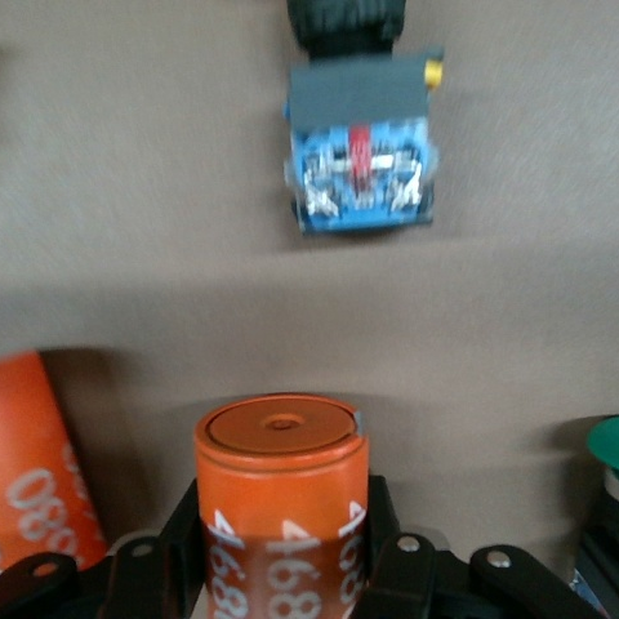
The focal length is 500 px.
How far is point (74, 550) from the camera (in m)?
0.14
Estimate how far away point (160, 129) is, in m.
0.14
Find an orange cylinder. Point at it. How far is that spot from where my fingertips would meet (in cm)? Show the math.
Where the fingertips would meet: at (289, 504), depth: about 16.4 cm
Orange cylinder: at (280, 504), depth: about 11.4 cm
Ahead = object depth - fingertip depth = 11.4 - 16.4 = -5.0 cm
Right of the fingertips: about 0.1 cm
Down from the fingertips: about -1.9 cm
Distance = sqrt(ahead^2 + right^2 + down^2) = sqrt((-5.0)^2 + 0.1^2 + (-1.9)^2) = 5.3 cm
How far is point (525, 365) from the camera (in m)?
0.15
